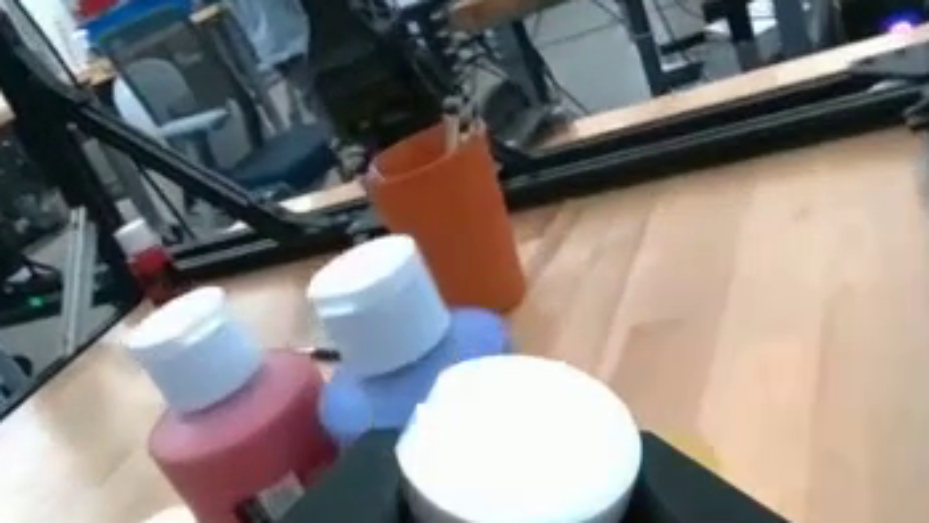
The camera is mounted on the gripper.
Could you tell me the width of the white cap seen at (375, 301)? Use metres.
About 0.027m.
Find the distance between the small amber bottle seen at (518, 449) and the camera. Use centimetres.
About 9.4cm.
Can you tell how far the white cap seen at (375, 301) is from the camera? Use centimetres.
About 18.6cm.
